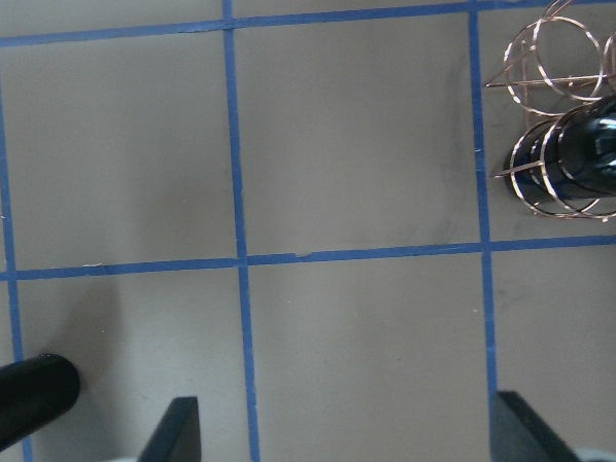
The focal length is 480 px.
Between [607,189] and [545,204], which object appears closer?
[607,189]

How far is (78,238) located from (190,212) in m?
0.12

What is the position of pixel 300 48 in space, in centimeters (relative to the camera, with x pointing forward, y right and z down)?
(47.3, -0.8, -18.2)

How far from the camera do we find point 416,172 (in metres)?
0.47

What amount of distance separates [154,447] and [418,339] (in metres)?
0.40

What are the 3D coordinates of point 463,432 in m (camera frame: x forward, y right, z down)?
(0.485, 0.158, 0.205)

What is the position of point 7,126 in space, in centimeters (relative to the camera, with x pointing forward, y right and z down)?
(48.7, -30.8, -10.8)

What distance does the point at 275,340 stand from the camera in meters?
0.49

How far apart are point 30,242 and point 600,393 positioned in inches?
23.66

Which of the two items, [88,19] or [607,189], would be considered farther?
[88,19]

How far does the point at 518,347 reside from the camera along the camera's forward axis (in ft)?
1.57

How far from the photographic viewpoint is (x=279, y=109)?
0.48 meters

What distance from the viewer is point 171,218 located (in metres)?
0.48

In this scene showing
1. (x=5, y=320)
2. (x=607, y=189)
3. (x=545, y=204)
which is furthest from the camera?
(x=5, y=320)

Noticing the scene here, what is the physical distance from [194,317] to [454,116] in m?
0.33

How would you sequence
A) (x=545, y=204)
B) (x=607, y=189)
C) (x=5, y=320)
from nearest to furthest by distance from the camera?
(x=607, y=189), (x=545, y=204), (x=5, y=320)

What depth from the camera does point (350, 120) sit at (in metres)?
0.47

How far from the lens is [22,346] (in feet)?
1.63

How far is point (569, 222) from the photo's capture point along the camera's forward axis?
0.47 metres

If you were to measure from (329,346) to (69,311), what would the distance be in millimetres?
270

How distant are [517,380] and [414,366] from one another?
0.342ft

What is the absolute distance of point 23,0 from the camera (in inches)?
18.89

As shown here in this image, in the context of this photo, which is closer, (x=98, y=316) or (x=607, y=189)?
(x=607, y=189)
